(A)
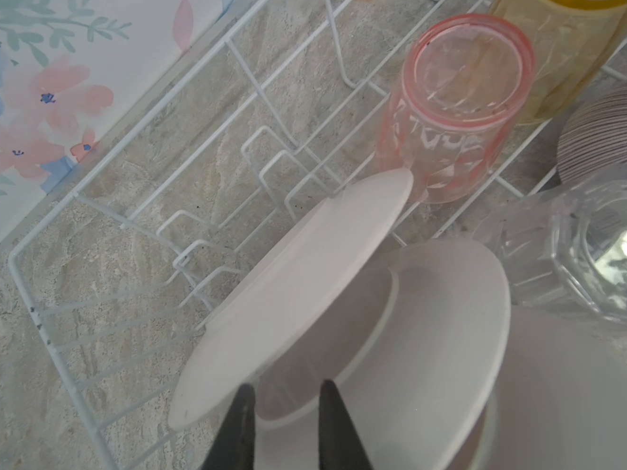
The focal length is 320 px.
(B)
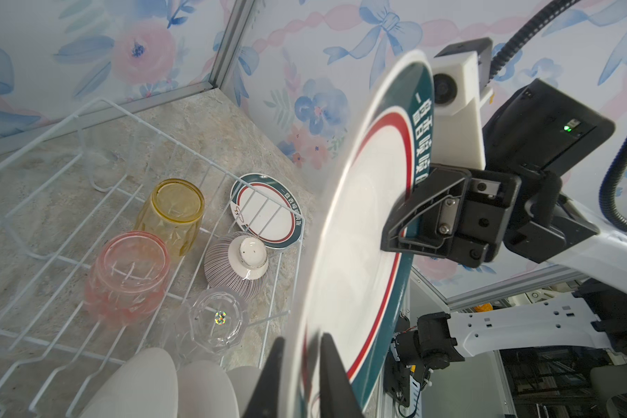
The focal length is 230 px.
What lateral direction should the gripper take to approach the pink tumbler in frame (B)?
left
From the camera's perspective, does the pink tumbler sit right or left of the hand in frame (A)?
right
